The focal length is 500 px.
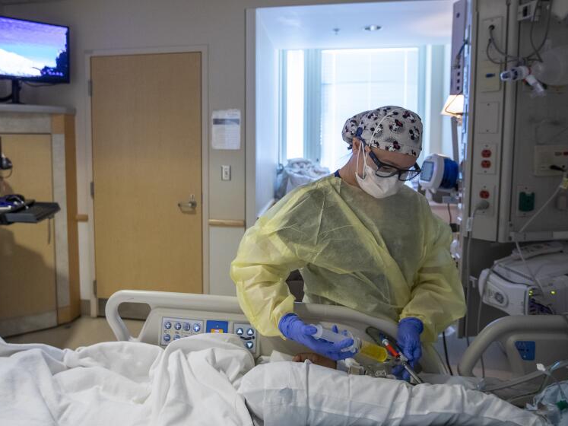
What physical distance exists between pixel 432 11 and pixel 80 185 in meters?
2.76

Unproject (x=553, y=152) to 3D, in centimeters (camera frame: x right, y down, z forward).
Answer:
(135, -30, 245)

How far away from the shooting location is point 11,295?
11.0 ft

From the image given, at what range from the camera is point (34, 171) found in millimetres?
3380

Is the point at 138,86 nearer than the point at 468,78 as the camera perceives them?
No

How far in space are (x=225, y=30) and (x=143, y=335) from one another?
7.81 feet

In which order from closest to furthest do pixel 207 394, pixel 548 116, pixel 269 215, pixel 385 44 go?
pixel 207 394
pixel 269 215
pixel 548 116
pixel 385 44

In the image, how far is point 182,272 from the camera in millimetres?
3552

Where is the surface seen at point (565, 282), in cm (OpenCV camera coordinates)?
(127, 31, 220)

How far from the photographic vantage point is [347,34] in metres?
4.12

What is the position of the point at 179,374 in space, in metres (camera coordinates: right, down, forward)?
(-0.25, 0.39, 1.19)

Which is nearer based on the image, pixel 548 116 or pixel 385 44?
pixel 548 116

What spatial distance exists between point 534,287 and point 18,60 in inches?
130

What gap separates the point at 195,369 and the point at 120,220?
2.60m

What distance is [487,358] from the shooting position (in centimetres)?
279

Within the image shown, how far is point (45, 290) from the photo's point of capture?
11.3 feet

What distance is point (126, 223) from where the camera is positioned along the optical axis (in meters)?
3.59

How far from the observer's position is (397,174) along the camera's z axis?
1.42 meters

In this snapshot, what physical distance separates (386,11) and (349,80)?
1.75m

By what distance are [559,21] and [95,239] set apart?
3.20 metres

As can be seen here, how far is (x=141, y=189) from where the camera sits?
3.54 metres

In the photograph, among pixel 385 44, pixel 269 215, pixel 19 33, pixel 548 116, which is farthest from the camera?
pixel 385 44

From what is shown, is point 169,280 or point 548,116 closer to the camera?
point 548,116
